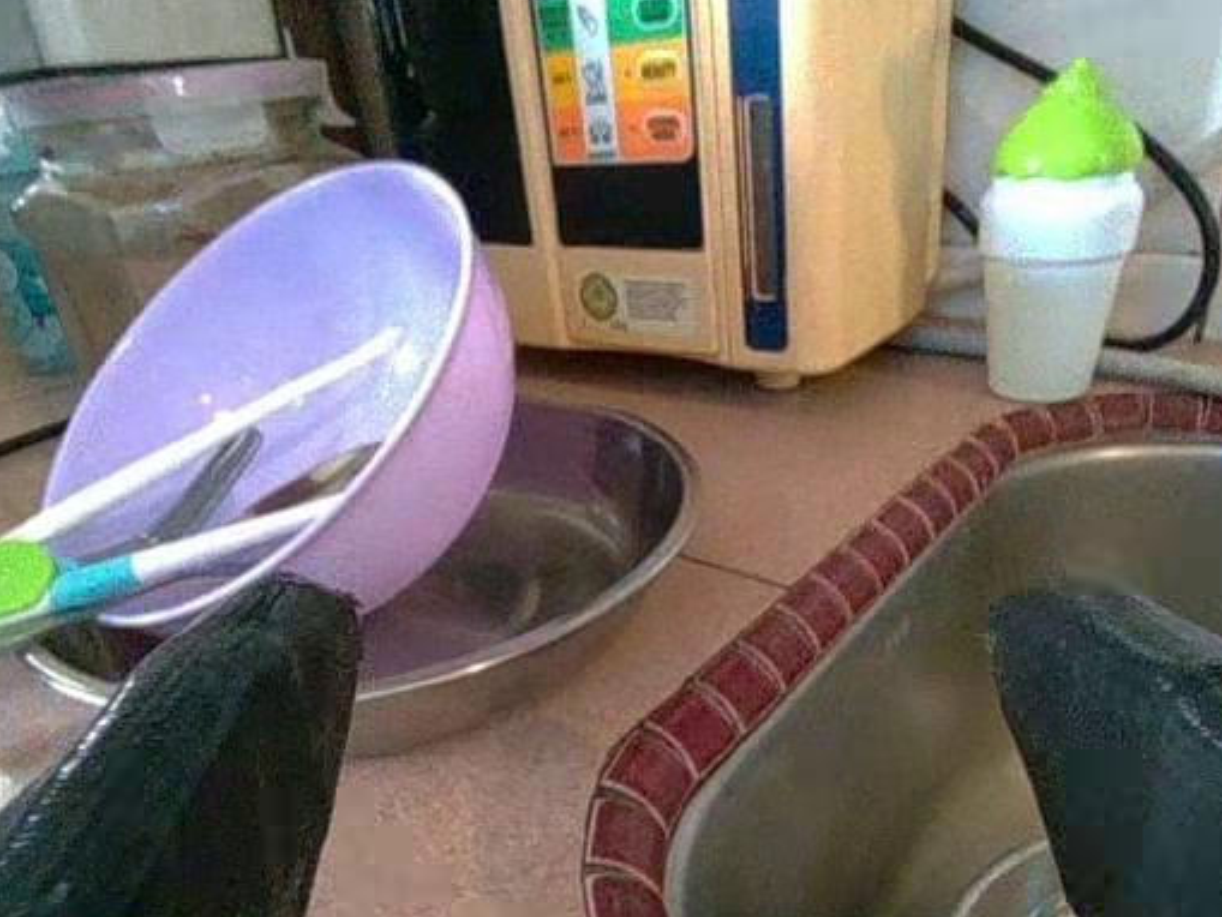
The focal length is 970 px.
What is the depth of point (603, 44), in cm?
35.0
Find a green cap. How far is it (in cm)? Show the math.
Pixel: (1069, 138)
Edge pixels: (1032, 106), (1101, 176)
Span in the image = sqrt((1101 - 1032)^2 + (176 - 106)^2) = 98 px
Actual span: about 3.4 cm
Depth = focal length * actual span / span in the image = 970 * 3.4 / 98 = 33.7 cm
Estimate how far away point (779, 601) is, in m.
0.263
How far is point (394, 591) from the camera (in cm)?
24.5
